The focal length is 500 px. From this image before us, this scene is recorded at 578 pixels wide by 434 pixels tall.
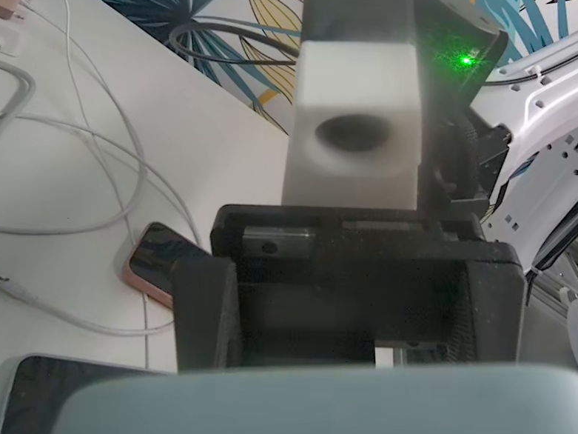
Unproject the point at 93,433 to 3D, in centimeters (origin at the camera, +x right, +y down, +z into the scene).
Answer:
(-2.3, 2.4, 6.8)

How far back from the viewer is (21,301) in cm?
40.4

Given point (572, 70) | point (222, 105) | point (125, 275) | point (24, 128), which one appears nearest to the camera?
point (572, 70)

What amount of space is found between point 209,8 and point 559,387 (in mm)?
835

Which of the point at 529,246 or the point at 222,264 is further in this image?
the point at 529,246

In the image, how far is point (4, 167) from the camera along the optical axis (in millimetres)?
473

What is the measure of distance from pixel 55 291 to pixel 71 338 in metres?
0.04

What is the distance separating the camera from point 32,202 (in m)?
0.47

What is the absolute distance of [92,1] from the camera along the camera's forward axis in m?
0.76

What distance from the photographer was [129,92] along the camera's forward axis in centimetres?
65.8

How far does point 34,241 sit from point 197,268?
32.5 cm

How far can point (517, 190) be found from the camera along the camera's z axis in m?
0.49

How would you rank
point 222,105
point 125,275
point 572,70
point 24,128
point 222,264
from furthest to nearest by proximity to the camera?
point 222,105
point 24,128
point 125,275
point 572,70
point 222,264

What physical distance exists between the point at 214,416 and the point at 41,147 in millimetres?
510

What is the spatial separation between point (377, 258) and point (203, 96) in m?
0.64

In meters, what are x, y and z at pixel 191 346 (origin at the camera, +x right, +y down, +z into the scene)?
(-0.028, 0.035, 0.160)

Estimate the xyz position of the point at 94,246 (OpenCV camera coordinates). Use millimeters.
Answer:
(-172, 20, 473)

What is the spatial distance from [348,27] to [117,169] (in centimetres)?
47.7

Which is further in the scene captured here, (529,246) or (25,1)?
(25,1)

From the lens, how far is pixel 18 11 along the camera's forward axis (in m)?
0.57

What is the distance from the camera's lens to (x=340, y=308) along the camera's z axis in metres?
0.18

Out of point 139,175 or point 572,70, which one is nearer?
point 572,70

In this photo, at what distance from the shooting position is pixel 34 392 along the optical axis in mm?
358
